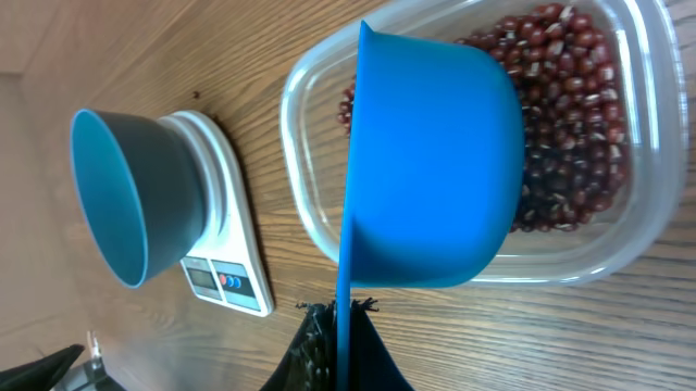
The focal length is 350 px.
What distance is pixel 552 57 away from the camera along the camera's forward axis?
0.442 feet

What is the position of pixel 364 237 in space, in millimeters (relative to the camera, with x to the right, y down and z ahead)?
(6, 12, 99)

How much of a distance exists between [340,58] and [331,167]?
63 mm

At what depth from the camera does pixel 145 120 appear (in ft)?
1.017

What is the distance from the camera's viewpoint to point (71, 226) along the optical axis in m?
0.859

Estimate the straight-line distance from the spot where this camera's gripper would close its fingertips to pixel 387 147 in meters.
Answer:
0.049

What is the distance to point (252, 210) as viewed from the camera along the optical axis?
354mm

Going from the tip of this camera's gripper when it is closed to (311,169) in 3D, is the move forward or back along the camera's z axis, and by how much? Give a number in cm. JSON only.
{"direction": "forward", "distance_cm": 10.3}

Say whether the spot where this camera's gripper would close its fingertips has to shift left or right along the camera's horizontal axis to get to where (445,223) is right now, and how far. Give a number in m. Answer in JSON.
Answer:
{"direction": "right", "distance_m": 0.029}

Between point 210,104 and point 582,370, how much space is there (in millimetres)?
368

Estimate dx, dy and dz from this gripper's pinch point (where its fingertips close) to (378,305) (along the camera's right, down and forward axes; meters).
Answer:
(0.027, 0.053, 0.180)

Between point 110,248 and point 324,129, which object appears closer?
point 324,129

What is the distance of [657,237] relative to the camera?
0.155 metres

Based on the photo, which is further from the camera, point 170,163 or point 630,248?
point 170,163

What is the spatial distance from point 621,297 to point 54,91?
930 millimetres

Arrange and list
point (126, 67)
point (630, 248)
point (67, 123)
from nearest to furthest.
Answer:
1. point (630, 248)
2. point (126, 67)
3. point (67, 123)

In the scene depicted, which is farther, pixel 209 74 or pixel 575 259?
pixel 209 74

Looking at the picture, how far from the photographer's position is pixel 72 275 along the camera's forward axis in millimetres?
944

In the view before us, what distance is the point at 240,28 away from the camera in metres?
0.306

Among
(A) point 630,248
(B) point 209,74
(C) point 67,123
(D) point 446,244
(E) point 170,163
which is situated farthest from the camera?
(C) point 67,123

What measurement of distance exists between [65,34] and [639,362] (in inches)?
32.45

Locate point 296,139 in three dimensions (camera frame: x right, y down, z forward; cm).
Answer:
(-2.7, -3.0, 19.2)

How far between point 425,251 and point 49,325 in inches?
46.36

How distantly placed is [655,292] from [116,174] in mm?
458

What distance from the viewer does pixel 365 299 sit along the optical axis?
283 millimetres

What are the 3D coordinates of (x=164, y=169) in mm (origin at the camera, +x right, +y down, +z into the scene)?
(-148, -20, 289)

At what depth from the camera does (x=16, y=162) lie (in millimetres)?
864
